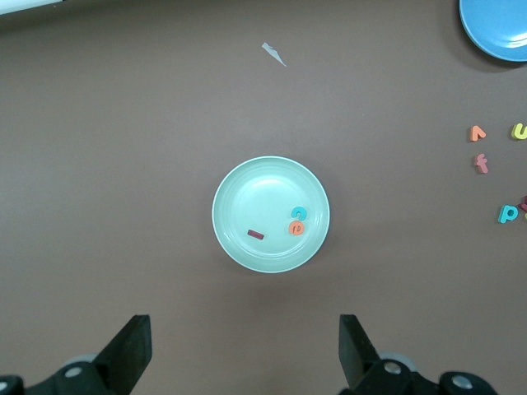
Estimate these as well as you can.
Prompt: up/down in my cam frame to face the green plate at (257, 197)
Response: up

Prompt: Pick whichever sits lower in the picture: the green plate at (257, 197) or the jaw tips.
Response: the jaw tips

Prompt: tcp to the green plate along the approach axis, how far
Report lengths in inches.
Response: 15.5

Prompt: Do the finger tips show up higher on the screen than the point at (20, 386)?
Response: yes

